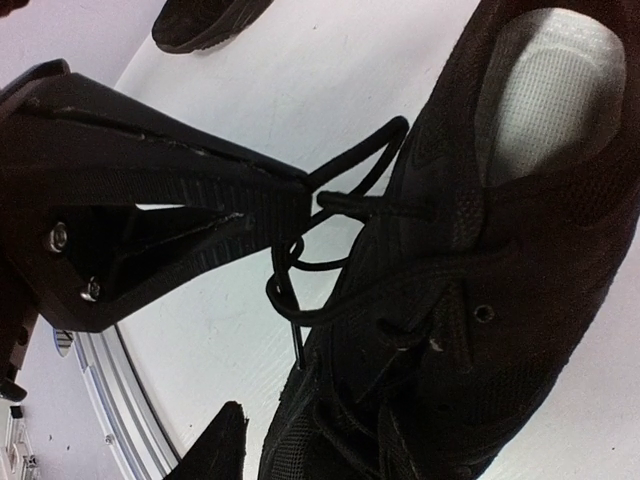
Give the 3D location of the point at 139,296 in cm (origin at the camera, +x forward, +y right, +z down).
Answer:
(8.8, -4.9, 1.6)

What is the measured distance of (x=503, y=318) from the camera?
66mm

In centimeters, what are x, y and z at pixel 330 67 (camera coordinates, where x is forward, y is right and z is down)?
(22.2, 1.2, -12.2)

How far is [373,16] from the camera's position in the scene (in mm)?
212

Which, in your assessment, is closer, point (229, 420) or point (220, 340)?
point (229, 420)

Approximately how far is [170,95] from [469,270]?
36.8cm

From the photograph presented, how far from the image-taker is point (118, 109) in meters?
0.07

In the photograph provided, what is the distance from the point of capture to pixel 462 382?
2.84 inches

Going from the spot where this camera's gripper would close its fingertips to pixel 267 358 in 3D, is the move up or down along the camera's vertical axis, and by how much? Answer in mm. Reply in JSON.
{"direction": "down", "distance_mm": 22}

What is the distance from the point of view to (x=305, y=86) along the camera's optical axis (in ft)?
0.76

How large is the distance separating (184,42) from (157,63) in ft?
0.44

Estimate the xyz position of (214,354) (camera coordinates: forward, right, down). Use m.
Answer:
(0.228, -0.069, 0.080)

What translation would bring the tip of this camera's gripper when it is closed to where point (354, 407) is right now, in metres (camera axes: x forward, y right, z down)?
(0.000, 0.010, -0.002)

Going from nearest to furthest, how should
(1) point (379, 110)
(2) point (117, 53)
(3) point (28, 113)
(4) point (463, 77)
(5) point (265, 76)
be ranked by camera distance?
(3) point (28, 113) < (4) point (463, 77) < (1) point (379, 110) < (5) point (265, 76) < (2) point (117, 53)

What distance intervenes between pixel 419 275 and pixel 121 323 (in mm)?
326

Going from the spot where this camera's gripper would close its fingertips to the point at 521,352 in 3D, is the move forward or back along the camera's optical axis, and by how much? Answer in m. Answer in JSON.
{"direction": "back", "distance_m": 0.026}

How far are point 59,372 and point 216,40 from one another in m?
0.46

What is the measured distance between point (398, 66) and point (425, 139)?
0.481 feet

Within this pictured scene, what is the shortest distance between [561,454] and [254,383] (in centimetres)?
18.1

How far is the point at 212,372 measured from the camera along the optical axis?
0.23 metres

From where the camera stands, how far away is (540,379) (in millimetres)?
71

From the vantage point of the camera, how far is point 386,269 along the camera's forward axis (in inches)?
3.04

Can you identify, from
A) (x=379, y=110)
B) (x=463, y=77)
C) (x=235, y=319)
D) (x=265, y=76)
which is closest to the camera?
(x=463, y=77)

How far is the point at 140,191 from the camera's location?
6.6 cm

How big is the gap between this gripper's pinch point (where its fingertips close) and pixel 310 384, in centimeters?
2.1

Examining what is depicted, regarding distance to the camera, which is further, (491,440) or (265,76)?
(265,76)
